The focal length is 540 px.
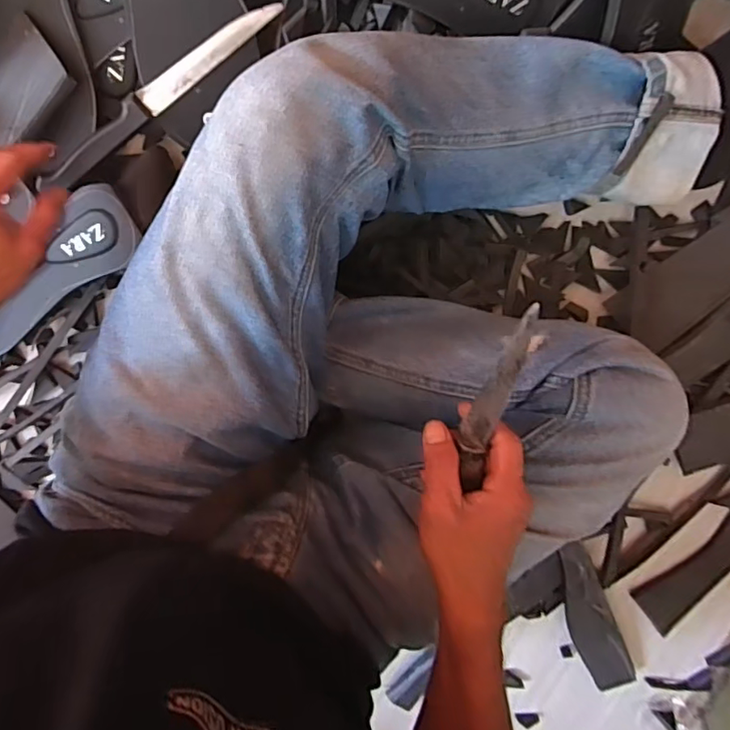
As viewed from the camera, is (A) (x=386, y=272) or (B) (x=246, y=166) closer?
(B) (x=246, y=166)

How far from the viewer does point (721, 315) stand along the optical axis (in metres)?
0.560

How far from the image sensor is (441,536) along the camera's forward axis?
1.287ft

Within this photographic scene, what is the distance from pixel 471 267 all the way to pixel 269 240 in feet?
0.858

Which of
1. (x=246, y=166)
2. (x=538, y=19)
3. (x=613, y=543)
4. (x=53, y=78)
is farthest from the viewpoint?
(x=613, y=543)

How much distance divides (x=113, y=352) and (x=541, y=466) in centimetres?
33.3

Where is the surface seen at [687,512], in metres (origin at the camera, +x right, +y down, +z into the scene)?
(0.315, 0.139, 0.658)

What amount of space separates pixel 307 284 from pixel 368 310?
5.06 inches

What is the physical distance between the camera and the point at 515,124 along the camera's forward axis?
0.395 m

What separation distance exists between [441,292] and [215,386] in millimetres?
244

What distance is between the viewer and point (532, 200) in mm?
470

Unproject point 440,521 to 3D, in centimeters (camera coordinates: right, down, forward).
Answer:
(4.3, 9.8, 39.1)

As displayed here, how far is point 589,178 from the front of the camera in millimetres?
460

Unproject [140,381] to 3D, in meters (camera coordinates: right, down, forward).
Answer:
(-0.158, 0.011, 0.359)

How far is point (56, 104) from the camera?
370mm

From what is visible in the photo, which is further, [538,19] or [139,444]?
[538,19]

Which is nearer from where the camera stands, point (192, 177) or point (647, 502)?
point (192, 177)

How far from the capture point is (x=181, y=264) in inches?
12.91

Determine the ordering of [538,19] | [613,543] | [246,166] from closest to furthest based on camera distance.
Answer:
[246,166] < [538,19] < [613,543]

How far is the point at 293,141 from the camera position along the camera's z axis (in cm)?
29.5

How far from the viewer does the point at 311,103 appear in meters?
0.295

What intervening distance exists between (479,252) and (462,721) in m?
0.359

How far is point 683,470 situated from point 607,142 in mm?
351
